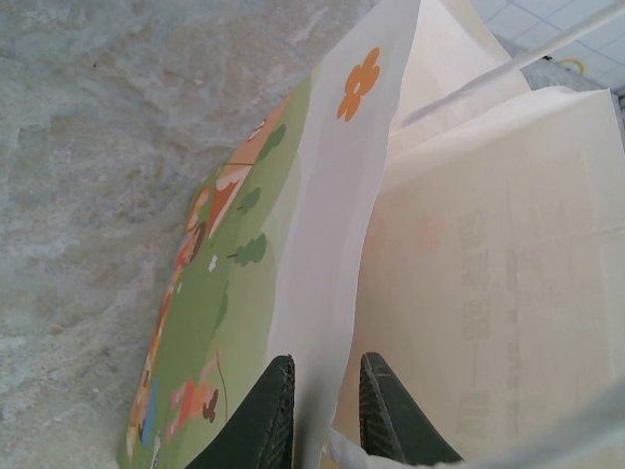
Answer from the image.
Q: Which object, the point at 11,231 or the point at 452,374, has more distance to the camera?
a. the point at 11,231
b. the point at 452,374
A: a
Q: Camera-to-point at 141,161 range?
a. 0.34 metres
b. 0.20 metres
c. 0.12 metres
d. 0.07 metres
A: a
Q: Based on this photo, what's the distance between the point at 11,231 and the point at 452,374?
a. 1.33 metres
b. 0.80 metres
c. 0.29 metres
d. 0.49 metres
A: c
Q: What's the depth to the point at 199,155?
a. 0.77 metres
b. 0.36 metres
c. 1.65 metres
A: b
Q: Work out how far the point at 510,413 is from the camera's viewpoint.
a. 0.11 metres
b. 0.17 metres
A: b
